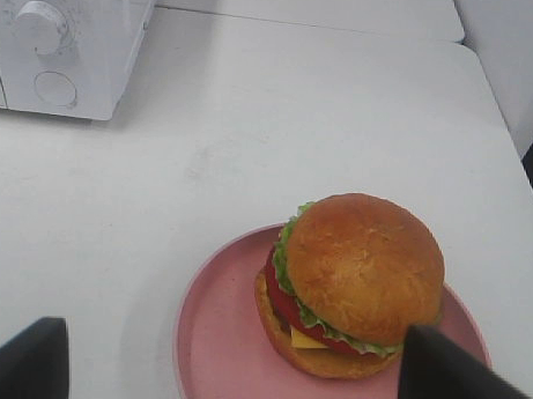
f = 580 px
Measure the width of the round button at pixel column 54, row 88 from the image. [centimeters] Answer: It measures about 3.4 cm.
